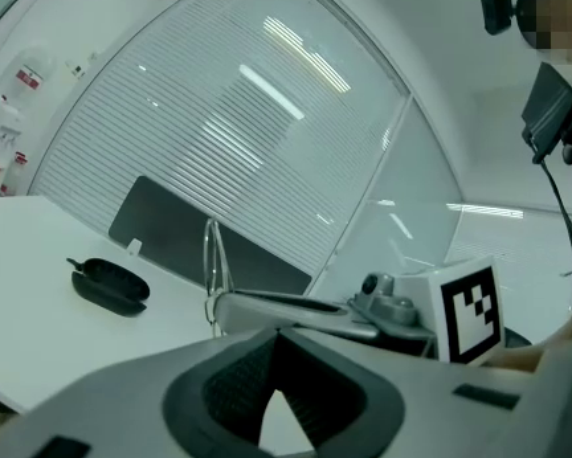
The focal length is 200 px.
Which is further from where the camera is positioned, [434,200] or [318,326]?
[434,200]

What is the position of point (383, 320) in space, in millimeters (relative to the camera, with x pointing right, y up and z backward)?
(58, -54, -106)

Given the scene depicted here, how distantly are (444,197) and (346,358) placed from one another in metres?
1.957

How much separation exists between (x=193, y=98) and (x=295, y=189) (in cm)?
51.9

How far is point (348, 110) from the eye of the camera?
907 mm

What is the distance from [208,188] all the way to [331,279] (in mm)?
700

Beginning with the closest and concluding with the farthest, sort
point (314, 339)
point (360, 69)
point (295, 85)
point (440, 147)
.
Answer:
point (314, 339) < point (295, 85) < point (360, 69) < point (440, 147)

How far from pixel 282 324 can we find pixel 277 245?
2.301ft

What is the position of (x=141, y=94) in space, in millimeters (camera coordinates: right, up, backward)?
(-477, 457, -502)

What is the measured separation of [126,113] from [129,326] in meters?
0.645

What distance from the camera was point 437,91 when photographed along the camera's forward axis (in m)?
1.297

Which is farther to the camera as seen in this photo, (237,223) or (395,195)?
(395,195)

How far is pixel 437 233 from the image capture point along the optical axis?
1.467 meters

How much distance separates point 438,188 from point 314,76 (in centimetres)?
131.6

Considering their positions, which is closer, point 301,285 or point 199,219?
point 199,219

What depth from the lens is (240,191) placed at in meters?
0.713

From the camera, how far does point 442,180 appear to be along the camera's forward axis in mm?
1437

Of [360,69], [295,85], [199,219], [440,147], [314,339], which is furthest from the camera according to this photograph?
[440,147]

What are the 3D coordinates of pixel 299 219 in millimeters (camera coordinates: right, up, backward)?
(59, 42, -843)

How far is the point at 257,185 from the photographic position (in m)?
0.741

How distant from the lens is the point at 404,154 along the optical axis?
113.8 centimetres

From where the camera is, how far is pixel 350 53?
2.872ft

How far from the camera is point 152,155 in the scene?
55.8 cm
